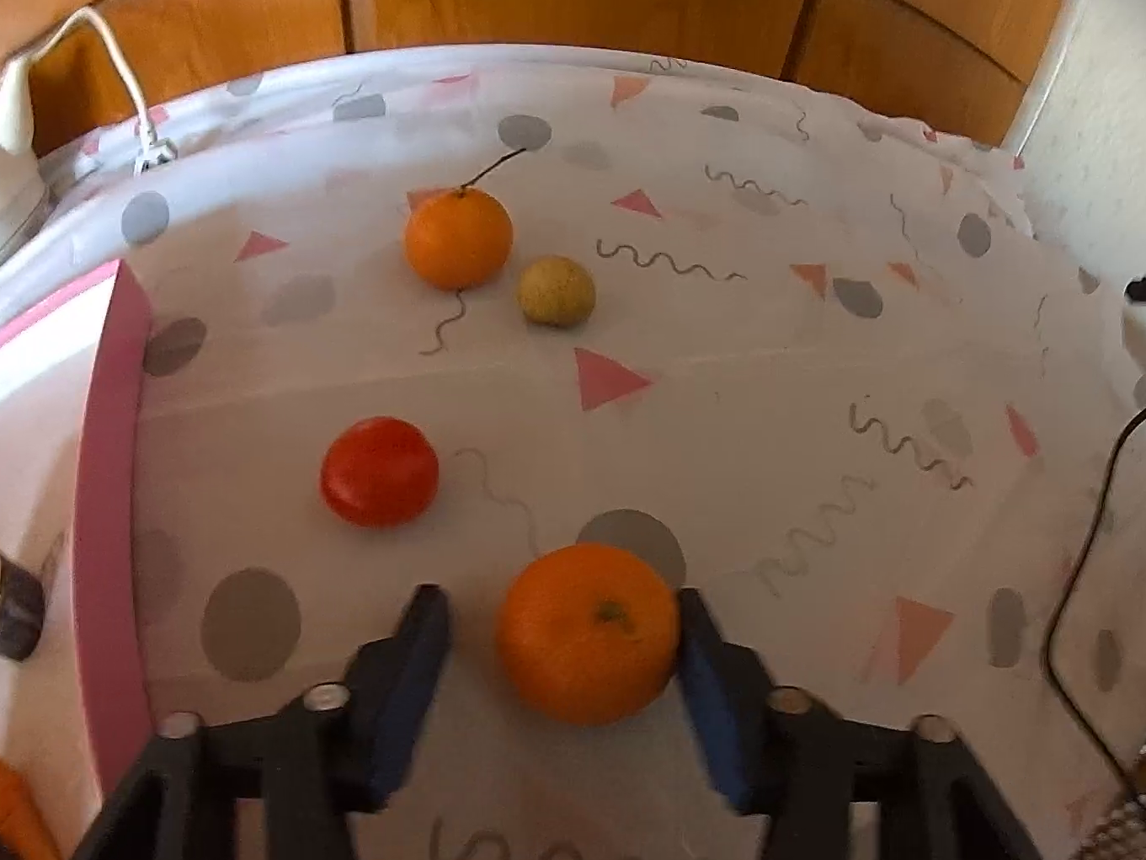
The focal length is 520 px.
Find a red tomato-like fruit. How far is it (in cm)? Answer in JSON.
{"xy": [380, 472], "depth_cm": 12.3}
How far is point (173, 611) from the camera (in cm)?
11.3
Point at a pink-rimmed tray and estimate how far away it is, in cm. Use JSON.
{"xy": [113, 465], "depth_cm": 11.8}
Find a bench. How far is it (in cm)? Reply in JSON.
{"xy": [728, 398], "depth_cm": 17.5}
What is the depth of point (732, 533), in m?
0.15
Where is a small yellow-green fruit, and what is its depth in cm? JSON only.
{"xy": [555, 291], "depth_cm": 17.2}
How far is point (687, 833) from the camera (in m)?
0.10
